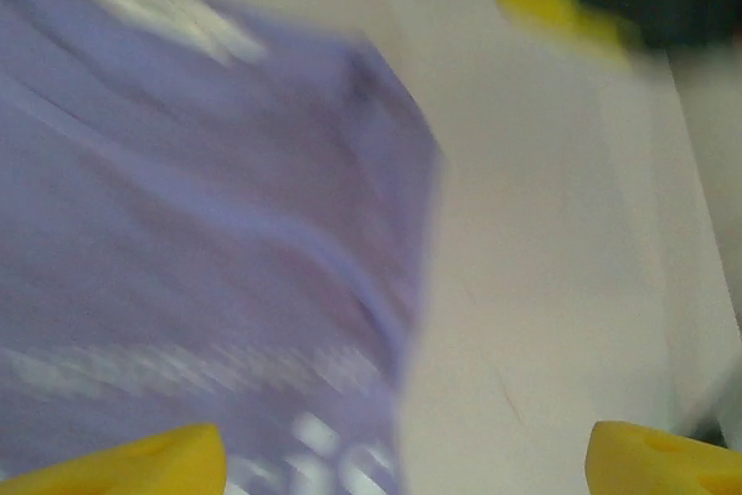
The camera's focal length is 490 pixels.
**Question:** To get rid of the small white tag at pixel column 147, row 0 with a single half-width crop, which side should I cut away, left or right?
**Answer:** left

**Question:** To put the lavender cloth at pixel column 214, row 220 at the image centre by sliding the object itself, should it move left or right?
**Answer:** right

